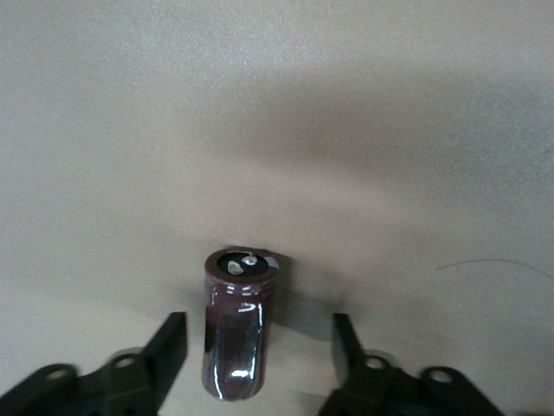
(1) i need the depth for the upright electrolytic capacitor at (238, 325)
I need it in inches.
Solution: Roughly 5.2 inches
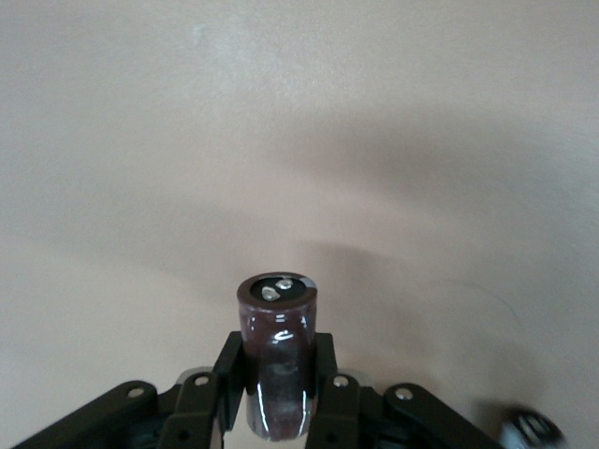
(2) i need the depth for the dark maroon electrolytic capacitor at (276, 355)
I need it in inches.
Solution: Roughly 5.0 inches
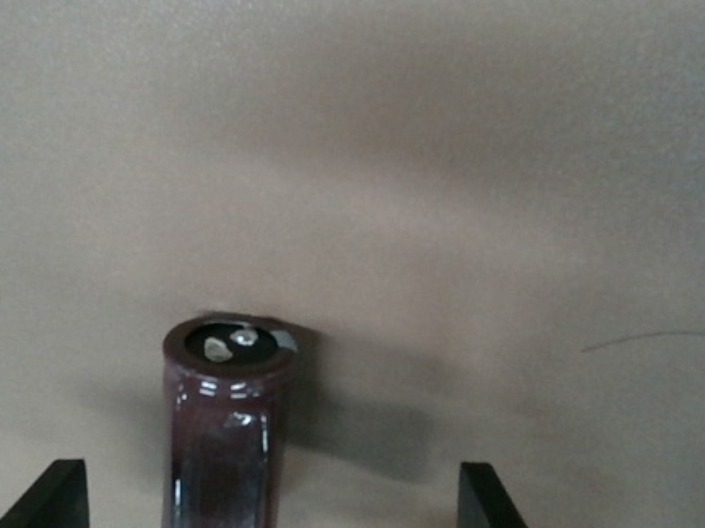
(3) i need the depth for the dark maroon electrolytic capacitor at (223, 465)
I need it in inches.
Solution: Roughly 5.4 inches
